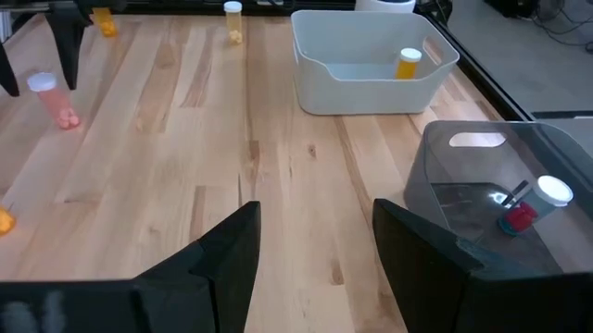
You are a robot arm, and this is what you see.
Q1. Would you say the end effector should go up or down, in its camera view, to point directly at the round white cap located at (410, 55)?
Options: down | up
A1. up

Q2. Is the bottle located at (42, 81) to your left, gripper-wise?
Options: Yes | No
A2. Yes

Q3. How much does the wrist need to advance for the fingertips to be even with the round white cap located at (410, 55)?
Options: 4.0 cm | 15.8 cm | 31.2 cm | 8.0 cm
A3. 31.2 cm

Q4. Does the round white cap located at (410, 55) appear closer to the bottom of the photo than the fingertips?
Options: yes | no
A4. no

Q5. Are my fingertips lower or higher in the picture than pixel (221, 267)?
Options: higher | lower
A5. higher

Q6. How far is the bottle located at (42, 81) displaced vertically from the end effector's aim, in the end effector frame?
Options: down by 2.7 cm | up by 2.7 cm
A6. up by 2.7 cm

